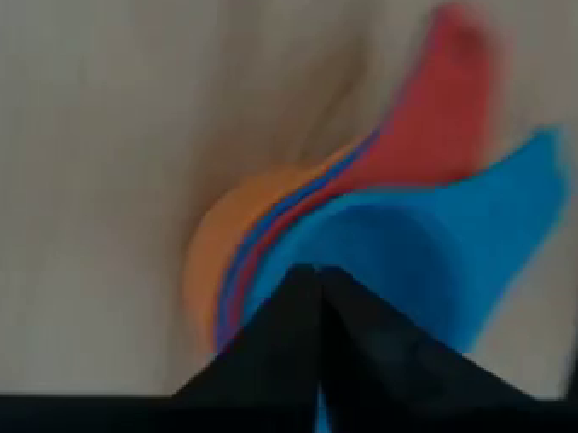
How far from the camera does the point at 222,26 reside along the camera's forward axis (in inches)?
7.30

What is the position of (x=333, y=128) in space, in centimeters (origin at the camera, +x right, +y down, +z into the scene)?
(1.7, -3.3, 20.9)

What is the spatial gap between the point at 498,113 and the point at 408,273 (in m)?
0.107

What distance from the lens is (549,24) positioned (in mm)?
239

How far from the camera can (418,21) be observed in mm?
214

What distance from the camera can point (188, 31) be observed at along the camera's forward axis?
0.181m

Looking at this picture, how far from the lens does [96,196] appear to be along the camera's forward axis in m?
0.180

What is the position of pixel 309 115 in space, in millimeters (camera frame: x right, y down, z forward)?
(7, -38, 204)

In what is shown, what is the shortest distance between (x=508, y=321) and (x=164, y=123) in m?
0.183

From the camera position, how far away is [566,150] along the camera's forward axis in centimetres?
25.6

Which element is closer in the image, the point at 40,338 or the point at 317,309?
the point at 317,309

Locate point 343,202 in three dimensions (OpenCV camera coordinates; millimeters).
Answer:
(15, -4, 151)

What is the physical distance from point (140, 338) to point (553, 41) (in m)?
0.212

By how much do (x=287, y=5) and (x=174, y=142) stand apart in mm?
63

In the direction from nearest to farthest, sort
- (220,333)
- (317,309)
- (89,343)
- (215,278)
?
1. (317,309)
2. (220,333)
3. (215,278)
4. (89,343)

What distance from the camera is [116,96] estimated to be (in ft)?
0.579

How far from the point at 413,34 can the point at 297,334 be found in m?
0.171

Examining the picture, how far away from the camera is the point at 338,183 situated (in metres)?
0.152

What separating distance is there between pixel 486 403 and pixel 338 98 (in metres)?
0.161

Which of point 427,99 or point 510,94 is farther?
point 510,94

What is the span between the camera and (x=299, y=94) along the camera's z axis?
20.1cm

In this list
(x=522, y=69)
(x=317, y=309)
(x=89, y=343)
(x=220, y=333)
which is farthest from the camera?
(x=522, y=69)
